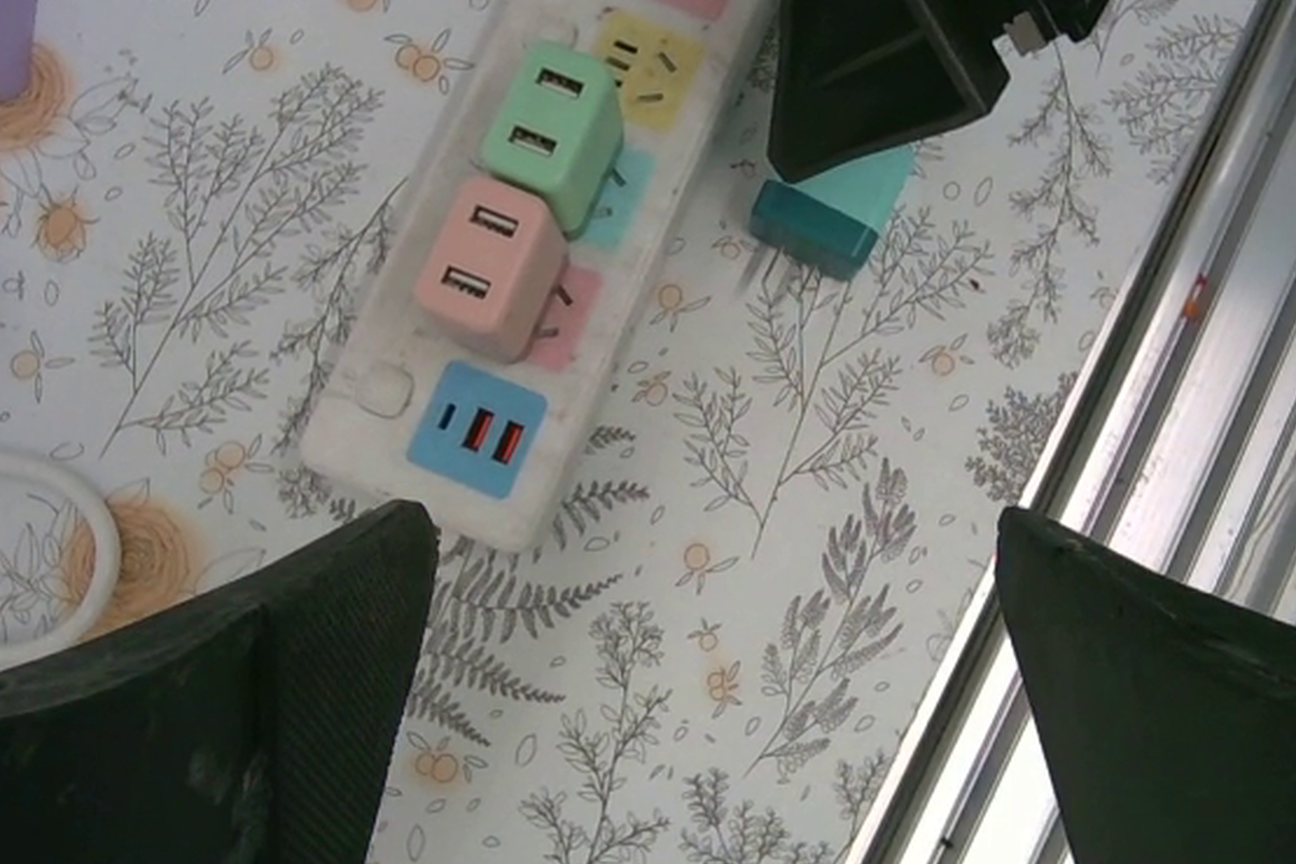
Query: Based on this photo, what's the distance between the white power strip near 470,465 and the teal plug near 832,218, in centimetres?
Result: Roughly 13.8 centimetres.
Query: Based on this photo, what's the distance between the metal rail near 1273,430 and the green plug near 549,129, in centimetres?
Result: Roughly 26.5 centimetres.
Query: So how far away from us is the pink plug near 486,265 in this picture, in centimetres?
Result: The depth is 23.9 centimetres.
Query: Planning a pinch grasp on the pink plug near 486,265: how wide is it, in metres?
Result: About 0.035 metres across.
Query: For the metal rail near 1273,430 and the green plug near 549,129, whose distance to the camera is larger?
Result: It would be the metal rail.
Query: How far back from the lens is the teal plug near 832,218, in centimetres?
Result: It's about 29.5 centimetres away.
